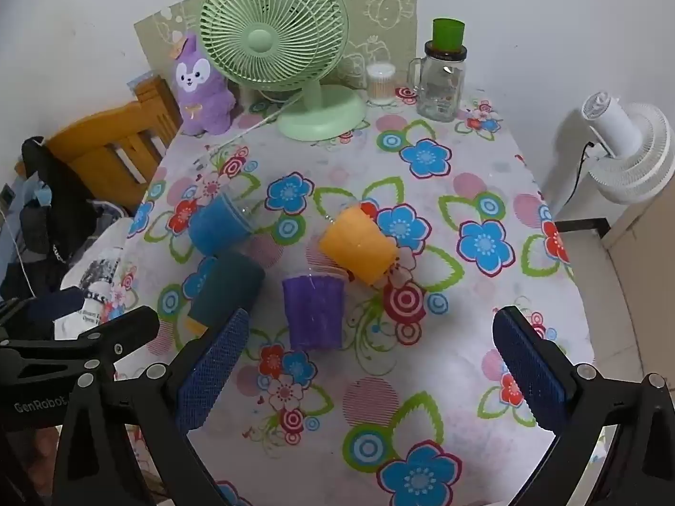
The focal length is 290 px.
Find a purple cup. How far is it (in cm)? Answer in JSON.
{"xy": [314, 311], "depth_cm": 26.7}
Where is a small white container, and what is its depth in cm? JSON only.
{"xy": [380, 83], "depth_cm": 51.1}
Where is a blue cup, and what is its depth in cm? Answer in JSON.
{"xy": [220, 223], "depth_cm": 33.9}
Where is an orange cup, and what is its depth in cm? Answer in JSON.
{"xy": [360, 244], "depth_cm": 31.0}
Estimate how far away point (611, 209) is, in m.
1.063
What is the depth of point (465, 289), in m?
0.334
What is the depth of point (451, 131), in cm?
50.0
